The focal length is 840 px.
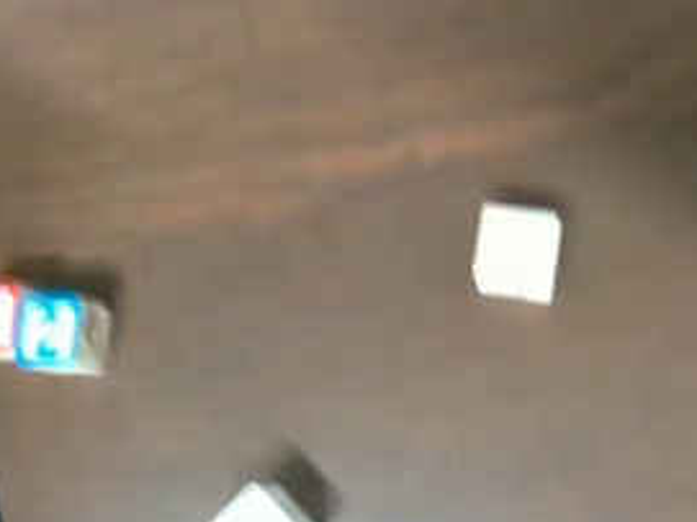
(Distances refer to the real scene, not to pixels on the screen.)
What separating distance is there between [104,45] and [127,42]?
13 millimetres

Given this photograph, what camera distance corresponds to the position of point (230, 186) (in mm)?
401

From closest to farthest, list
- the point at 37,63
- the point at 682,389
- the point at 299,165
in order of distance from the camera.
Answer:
the point at 682,389
the point at 299,165
the point at 37,63

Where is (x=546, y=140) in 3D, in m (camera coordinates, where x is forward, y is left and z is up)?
(0.375, -0.089, 0.055)

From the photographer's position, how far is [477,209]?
1.226 ft

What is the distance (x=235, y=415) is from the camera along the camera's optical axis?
374 millimetres

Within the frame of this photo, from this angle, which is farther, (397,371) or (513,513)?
(397,371)

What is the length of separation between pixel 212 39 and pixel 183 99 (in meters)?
0.034

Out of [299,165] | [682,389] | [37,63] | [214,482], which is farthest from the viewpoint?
[37,63]

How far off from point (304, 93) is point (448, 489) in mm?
195

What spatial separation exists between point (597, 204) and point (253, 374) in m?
0.170

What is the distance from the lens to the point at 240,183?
0.400 metres

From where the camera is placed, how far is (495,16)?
0.394 m

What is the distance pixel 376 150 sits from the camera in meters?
0.390

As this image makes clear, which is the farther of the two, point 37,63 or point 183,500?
point 37,63

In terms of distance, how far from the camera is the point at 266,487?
340mm

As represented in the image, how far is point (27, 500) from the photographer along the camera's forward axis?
1.263 feet

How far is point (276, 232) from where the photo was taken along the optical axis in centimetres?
39.1

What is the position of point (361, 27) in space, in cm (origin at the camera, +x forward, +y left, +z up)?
(40.7, -0.6, 11.5)

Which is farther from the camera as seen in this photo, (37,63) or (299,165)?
(37,63)

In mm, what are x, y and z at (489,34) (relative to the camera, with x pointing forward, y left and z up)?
(392, -67, 108)

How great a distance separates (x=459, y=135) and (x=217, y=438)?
17.5 centimetres

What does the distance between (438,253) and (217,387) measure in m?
0.116
